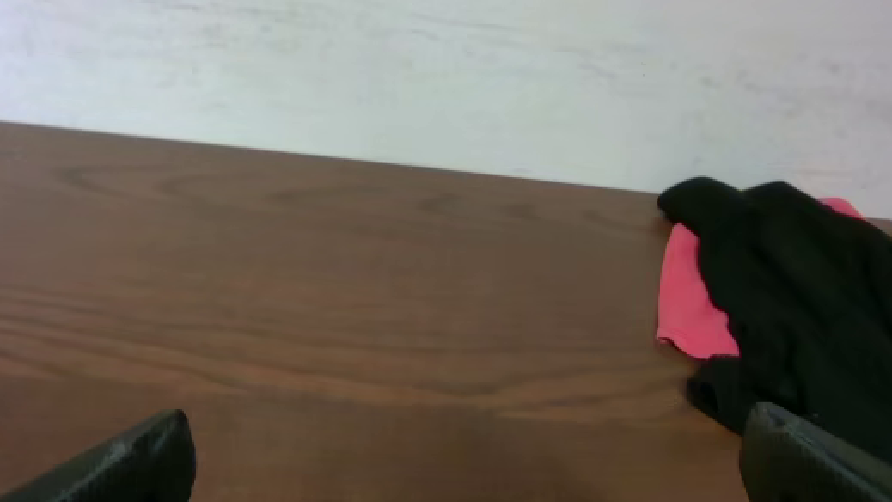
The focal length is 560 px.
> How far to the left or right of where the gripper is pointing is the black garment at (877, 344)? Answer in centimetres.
28.5 cm right
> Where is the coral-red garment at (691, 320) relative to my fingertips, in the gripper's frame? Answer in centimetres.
16.8 cm right, 14.8 cm down, 28.2 cm forward
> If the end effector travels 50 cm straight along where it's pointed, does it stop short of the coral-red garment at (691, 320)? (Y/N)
N
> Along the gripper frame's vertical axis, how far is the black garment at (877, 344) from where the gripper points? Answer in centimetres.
14.7 cm down
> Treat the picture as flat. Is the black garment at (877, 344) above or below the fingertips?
above
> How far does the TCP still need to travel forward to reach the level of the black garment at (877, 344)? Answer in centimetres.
25.0 cm
